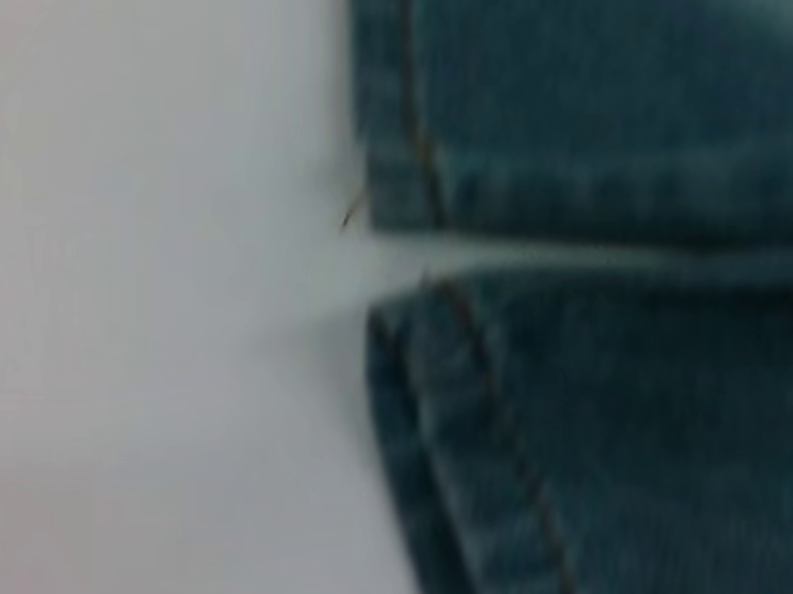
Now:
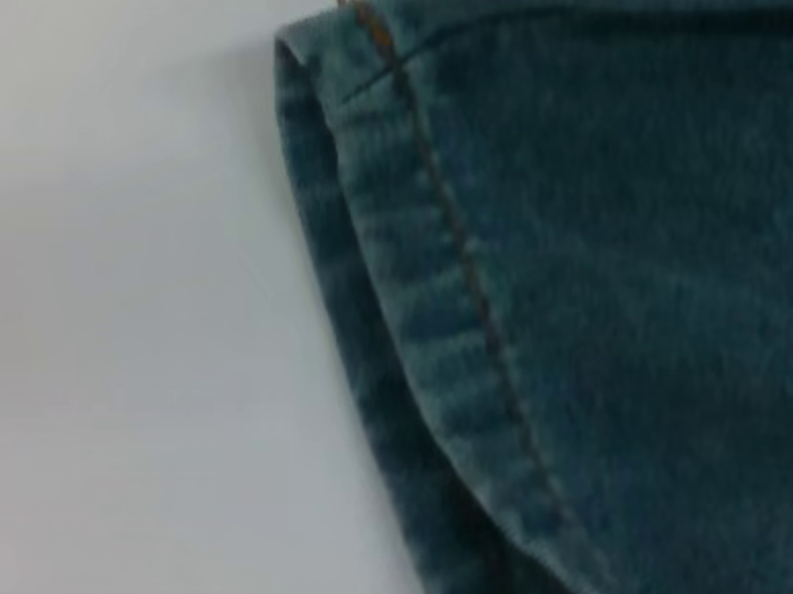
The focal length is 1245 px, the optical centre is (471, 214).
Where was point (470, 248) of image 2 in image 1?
[544, 495]
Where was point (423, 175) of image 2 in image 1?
[496, 429]
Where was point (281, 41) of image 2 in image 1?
[375, 316]
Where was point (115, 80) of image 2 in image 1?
[214, 352]
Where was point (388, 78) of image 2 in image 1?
[468, 345]
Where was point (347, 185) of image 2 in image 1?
[428, 438]
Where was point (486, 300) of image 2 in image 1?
[560, 544]
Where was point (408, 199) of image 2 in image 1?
[485, 454]
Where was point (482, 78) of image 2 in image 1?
[549, 344]
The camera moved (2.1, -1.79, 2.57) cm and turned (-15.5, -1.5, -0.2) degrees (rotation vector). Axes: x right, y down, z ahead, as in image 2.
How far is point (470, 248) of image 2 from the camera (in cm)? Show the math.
Match in image 1: (544, 495)
Lens distortion: small
Without the rotation = (544, 495) rotated by (15.5, 1.5, 0.2) degrees = (574, 154)
Disparity in x = 574 - 470 = 104 px
Pixels from centre = 574 - 471 = 103 px
Depth = (focal length * move right - pixels from centre * move ahead) / disparity = (1245 * 2.1 - 103 * 2.57) / 104 = (2614.5 - 264.71) / 104 = 2349.79 / 104 = 22.6 cm
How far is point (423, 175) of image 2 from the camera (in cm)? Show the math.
Match in image 1: (496, 429)
Lens distortion: small
Without the rotation = (496, 429) rotated by (15.5, 1.5, 0.2) degrees = (528, 90)
Disparity in x = 528 - 423 = 105 px
Pixels from centre = 528 - 471 = 57 px
Depth = (focal length * move right - pixels from centre * move ahead) / disparity = (1245 * 2.1 - 57 * 2.57) / 105 = (2614.5 - 146.49) / 105 = 2468.01 / 105 = 23.5 cm
